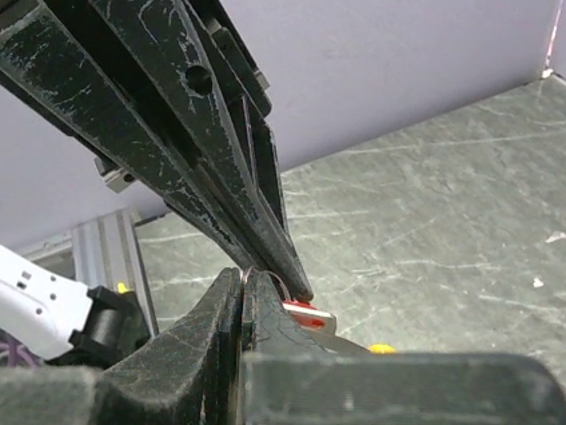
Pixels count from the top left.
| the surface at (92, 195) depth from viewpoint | 762 mm |
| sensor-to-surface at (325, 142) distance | 842 mm |
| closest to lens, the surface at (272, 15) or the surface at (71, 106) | The surface at (71, 106) |
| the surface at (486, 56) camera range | 844 mm |
